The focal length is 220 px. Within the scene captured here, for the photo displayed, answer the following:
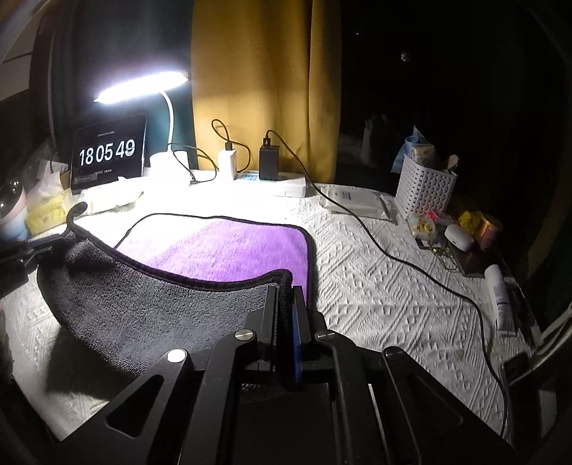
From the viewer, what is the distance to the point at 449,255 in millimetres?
298

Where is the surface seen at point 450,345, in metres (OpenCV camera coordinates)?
(0.189, 0.126, 0.171)

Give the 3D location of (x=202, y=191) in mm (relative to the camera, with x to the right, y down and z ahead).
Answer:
(-168, -88, 431)

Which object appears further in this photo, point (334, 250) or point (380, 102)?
point (380, 102)

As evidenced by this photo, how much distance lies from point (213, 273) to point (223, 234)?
7.9cm

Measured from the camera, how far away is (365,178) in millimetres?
480

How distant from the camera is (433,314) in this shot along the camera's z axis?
0.212 metres

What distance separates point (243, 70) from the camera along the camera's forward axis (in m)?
0.340

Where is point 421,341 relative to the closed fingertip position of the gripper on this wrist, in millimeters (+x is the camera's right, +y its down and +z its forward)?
(147, 79, 53)

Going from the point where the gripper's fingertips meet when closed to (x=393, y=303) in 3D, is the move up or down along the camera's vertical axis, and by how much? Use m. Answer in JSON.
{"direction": "down", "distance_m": 0.047}

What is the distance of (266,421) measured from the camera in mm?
126

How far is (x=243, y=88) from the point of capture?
36.7cm

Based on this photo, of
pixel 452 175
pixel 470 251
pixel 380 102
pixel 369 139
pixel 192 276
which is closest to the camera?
pixel 192 276

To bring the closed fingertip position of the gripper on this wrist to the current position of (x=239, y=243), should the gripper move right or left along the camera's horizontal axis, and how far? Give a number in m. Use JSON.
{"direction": "left", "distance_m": 0.062}

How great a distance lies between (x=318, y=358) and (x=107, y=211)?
18.70 inches

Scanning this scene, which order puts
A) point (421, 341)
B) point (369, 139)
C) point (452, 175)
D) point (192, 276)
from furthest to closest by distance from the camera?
point (369, 139) → point (452, 175) → point (192, 276) → point (421, 341)

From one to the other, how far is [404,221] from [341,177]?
181 millimetres

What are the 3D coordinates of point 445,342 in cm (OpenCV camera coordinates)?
(18.2, 12.2, 17.6)

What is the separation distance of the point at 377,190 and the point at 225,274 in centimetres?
40.8

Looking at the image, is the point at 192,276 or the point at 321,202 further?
the point at 321,202

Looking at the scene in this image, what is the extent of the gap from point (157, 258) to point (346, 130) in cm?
42.7

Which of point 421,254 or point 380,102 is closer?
point 421,254

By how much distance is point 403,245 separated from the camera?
32.2cm

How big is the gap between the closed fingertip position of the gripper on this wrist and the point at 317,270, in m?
0.153

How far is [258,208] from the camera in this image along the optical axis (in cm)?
39.1

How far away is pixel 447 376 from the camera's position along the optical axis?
14.3 cm

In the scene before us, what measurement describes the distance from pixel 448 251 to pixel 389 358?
1.149 feet
